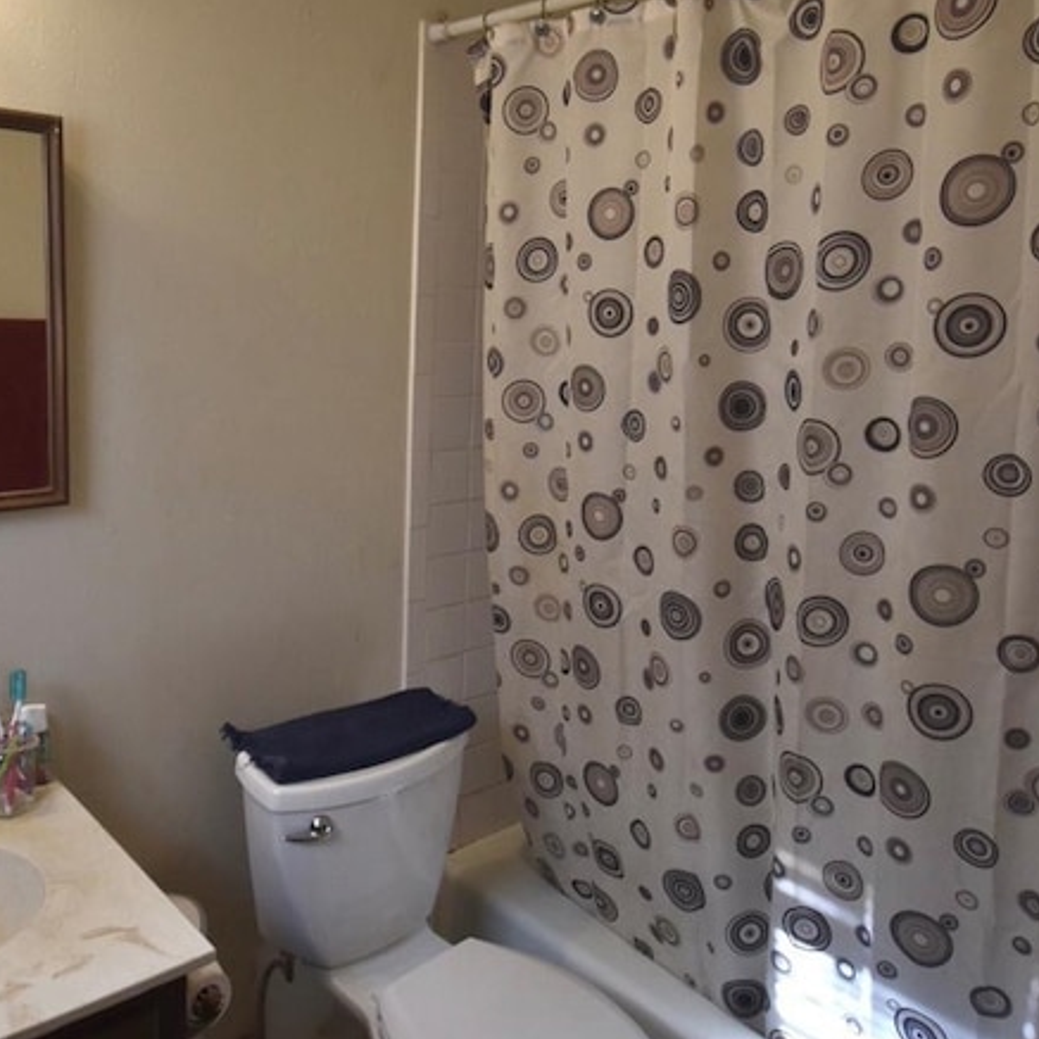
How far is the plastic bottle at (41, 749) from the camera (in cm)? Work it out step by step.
Edges: (33, 702), (43, 786)
Real size ≈ 12.3 cm
Size in the image = √((43 - 33)² + (786 - 702)²) = 85 px
Focal length ≈ 990 px
Depth = focal length · real size / size in the image = 990 · 12.3 / 85 = 143.3 cm
